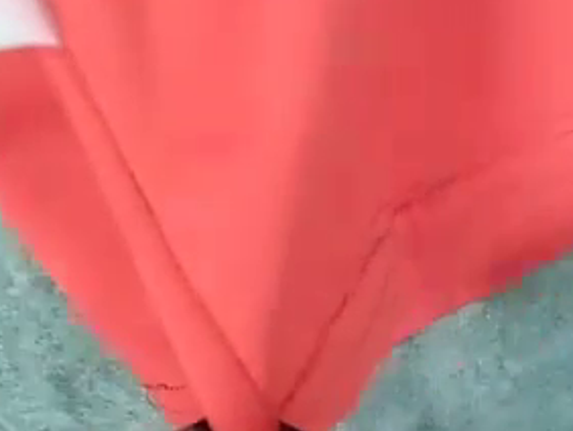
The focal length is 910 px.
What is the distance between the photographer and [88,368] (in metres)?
0.22

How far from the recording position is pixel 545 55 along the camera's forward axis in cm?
17.8

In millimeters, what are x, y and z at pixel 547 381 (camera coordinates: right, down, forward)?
(63, 40, 216)

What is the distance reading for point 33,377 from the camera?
0.719 ft

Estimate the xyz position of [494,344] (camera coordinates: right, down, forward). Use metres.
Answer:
(0.049, 0.030, 0.213)

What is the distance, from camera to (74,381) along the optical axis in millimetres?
220

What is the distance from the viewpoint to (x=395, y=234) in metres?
0.18

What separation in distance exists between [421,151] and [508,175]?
1.9 centimetres

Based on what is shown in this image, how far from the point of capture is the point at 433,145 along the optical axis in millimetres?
182

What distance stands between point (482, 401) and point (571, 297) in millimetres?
34

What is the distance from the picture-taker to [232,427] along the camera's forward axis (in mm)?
130

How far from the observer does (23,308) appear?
213 mm

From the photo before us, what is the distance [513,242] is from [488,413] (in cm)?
5.2

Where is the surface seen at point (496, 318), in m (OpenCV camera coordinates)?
(0.049, 0.024, 0.210)

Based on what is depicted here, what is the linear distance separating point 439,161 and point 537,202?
22 mm

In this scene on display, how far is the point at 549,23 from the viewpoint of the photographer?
17.6cm
